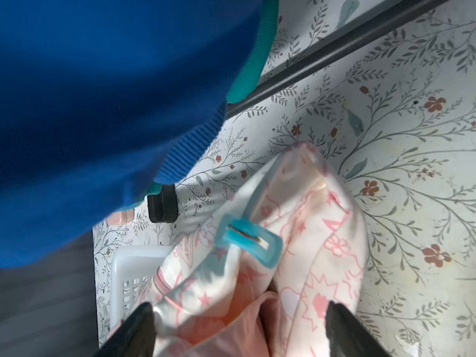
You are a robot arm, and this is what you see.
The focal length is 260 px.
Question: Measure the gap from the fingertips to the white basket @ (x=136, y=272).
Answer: The straight-line distance between the gripper tips and the white basket @ (x=136, y=272) is 362mm.

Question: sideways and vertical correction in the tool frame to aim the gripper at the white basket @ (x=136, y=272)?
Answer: The in-plane displacement from the gripper axis to the white basket @ (x=136, y=272) amounts to 169mm left and 224mm down.

